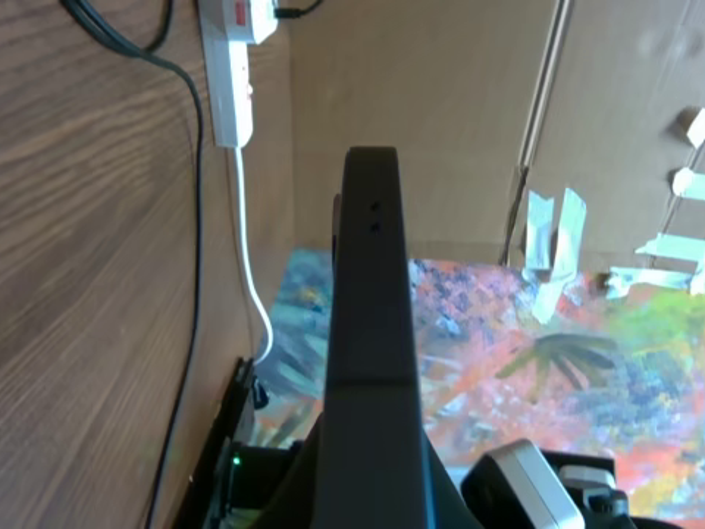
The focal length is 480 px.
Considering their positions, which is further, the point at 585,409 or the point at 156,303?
the point at 585,409

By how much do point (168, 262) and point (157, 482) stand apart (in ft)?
0.603

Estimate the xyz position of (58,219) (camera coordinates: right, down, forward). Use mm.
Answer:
(-153, -23, 254)

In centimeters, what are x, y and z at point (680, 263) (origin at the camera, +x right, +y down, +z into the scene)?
(69.4, -0.2, 96.9)

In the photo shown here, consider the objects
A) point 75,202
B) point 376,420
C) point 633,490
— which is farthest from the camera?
point 633,490

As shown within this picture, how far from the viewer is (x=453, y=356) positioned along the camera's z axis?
1130 mm

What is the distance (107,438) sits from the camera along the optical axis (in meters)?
0.320

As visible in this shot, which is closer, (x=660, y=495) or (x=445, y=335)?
(x=445, y=335)

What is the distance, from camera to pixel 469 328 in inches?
42.66

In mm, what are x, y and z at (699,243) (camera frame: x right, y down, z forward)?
(715, -44, 940)

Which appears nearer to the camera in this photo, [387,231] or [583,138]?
[387,231]

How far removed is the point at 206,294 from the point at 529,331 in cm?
82.4

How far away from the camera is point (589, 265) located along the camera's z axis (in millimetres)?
980

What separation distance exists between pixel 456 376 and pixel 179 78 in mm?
970

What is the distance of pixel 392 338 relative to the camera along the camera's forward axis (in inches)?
3.10

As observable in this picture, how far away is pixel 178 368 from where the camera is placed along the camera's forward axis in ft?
1.399

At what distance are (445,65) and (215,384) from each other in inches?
24.37

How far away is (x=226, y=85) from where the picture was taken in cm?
44.2

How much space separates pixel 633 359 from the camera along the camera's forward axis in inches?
43.62

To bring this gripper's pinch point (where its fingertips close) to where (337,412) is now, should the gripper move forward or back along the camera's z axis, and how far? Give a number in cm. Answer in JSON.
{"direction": "back", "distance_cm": 2.6}

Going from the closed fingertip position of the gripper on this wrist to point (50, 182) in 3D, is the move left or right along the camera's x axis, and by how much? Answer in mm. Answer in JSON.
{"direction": "left", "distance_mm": 156}

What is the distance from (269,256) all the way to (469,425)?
79.8 cm

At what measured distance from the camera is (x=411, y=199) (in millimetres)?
921

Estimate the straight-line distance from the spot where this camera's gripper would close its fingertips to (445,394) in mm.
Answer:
1161

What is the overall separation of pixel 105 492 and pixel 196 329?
0.554 feet

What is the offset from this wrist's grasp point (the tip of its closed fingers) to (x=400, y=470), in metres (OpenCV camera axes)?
(0.003, -0.007, -0.033)

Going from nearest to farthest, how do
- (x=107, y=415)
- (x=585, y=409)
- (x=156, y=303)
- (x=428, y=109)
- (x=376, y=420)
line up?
1. (x=376, y=420)
2. (x=107, y=415)
3. (x=156, y=303)
4. (x=428, y=109)
5. (x=585, y=409)
